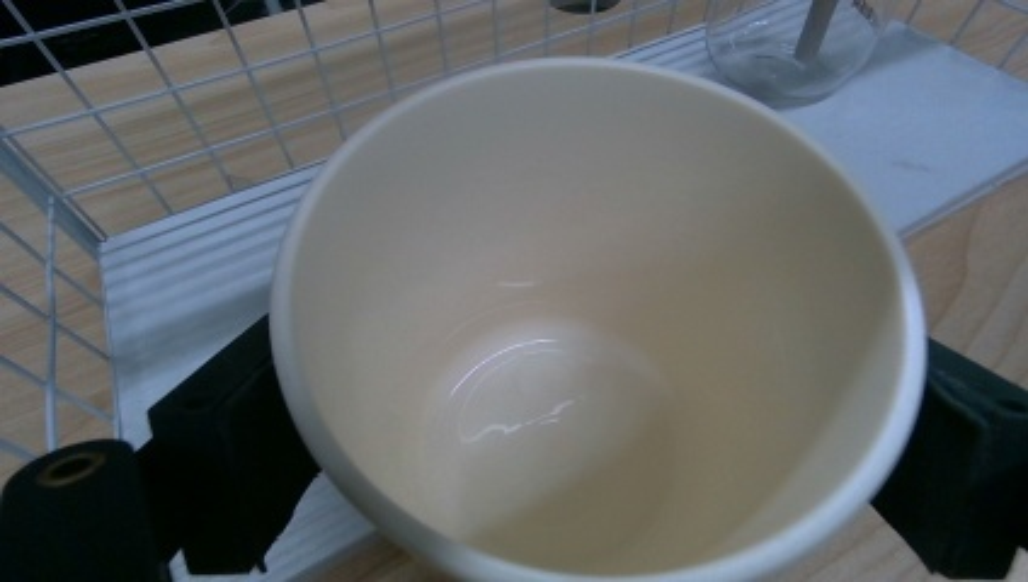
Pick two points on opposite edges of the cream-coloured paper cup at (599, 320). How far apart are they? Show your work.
Physical span ~ 8.2 cm
Endpoints: (270, 320), (922, 320)
Span in pixels = 922 - 270 = 652 px
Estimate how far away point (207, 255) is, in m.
0.195
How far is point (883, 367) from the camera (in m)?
0.067
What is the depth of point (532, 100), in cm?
9.3
